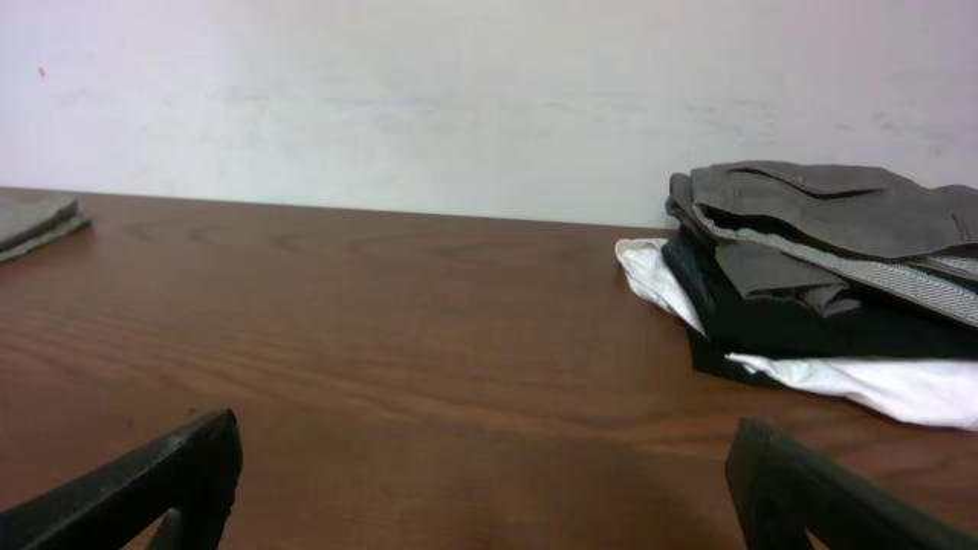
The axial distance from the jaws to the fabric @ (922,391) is 18.5 centimetres.
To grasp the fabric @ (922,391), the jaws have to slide right.
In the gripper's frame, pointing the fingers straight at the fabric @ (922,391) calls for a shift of 28.0 centimetres right and 12.9 centimetres down.
